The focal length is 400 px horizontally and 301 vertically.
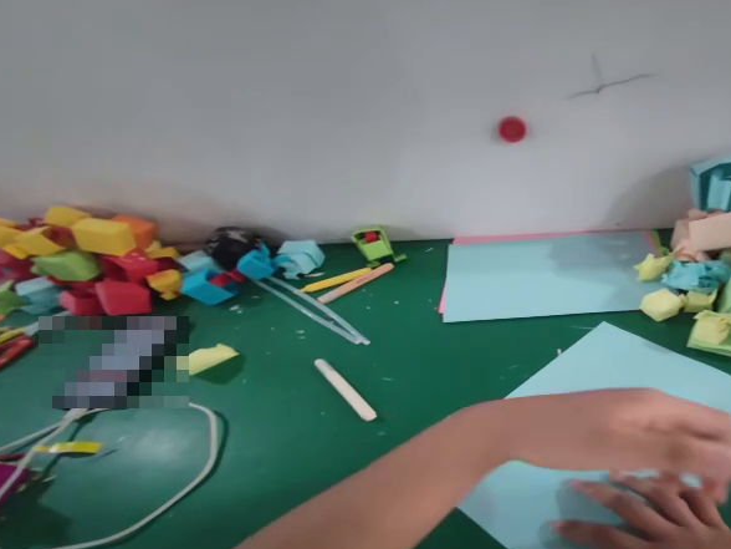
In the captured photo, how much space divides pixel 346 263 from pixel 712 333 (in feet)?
1.784

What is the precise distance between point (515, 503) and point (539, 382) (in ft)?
0.496

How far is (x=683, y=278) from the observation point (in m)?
0.387

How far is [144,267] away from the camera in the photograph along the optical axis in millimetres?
703

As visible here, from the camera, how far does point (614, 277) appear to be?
460 mm

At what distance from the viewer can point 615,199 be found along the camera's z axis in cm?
53.0

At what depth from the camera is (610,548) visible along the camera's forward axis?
190mm

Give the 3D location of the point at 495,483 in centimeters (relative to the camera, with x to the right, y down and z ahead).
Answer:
(9.8, 22.9, 28.5)

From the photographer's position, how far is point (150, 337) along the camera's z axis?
0.596 metres

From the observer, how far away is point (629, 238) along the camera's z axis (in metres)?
0.532

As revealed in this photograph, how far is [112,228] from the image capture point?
69.3 cm

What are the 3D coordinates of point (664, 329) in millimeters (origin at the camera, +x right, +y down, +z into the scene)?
(326, 70, 365)

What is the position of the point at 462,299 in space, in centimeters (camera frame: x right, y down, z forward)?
(12.1, 3.7, 51.2)

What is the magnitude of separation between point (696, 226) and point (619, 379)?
25.9 centimetres

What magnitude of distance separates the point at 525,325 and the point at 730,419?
30.3 centimetres

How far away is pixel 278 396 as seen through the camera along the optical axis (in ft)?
1.530

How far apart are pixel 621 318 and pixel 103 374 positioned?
2.139ft

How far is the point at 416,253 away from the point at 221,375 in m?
0.330
